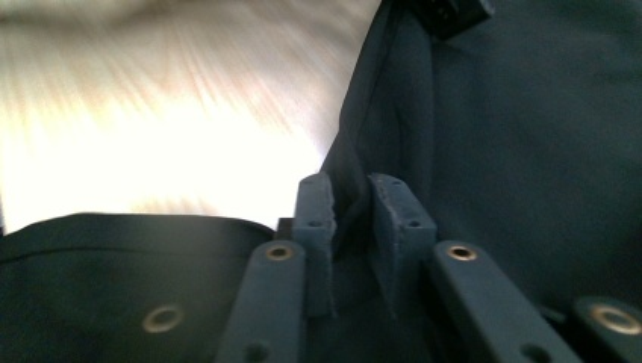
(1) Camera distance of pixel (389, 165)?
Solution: About 12.9 centimeters.
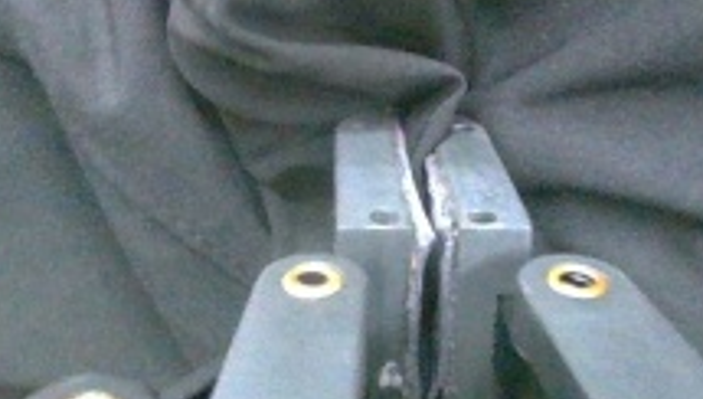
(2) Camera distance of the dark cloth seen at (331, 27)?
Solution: About 9.8 centimeters.
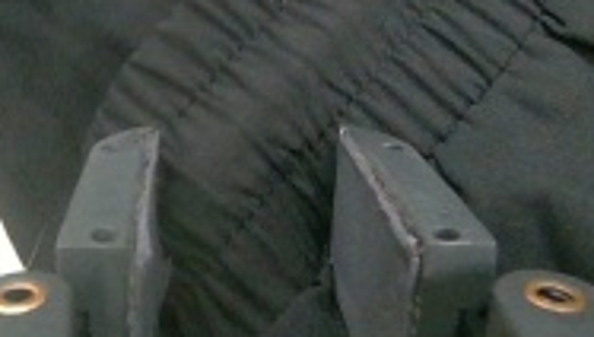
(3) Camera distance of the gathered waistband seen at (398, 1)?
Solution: About 12.7 centimeters.
